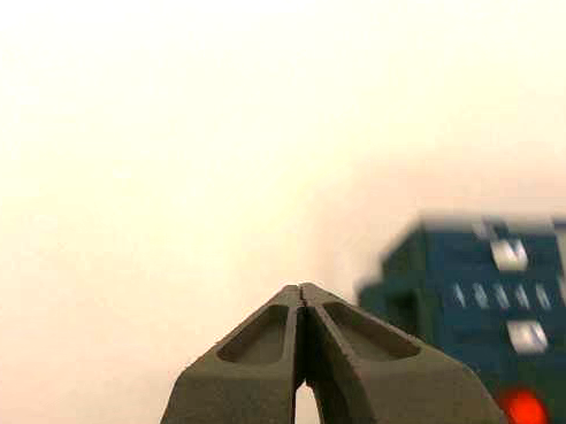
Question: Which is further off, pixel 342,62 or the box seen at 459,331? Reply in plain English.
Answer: Looks like pixel 342,62.

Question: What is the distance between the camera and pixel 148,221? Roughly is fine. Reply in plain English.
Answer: 42 centimetres from the camera.

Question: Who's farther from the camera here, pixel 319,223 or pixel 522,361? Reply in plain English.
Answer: Pixel 319,223 is farther.

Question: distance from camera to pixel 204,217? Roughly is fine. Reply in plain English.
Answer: Maybe 43 centimetres.

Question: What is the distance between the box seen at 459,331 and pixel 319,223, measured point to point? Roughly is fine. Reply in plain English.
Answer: Around 15 centimetres.

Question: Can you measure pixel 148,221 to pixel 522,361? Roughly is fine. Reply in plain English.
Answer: Somewhere around 30 centimetres.

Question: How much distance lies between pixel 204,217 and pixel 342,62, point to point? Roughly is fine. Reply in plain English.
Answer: Close to 21 centimetres.

